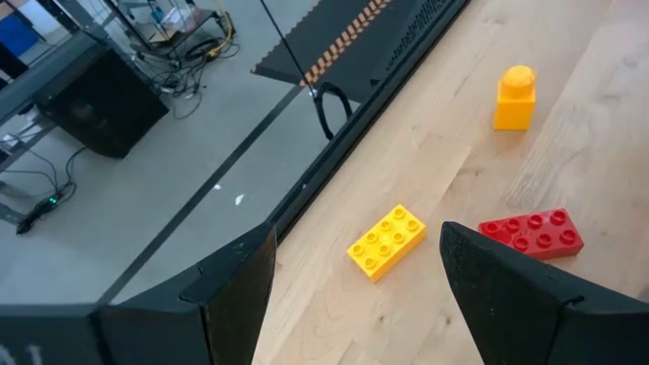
### The red block at x=532, y=233 left or right of gripper?
Right

### Is the gripper to the right or left of the orange block at x=514, y=98 in the image?
Left

### Does the red block at x=532, y=233 need to move down or up in the image so that it reaches the orange block at x=514, y=98?
Up

### Consider the yellow block at x=385, y=241. Is the orange block at x=514, y=98 to its right or its left in the image?
Right

### Image question: is the orange block at x=514, y=98 up or down from the yellow block at x=385, y=241?
Up

### Is advancing the gripper 370 mm too little to take its fingertips up to the orange block at x=514, y=98? (Y/N)
N

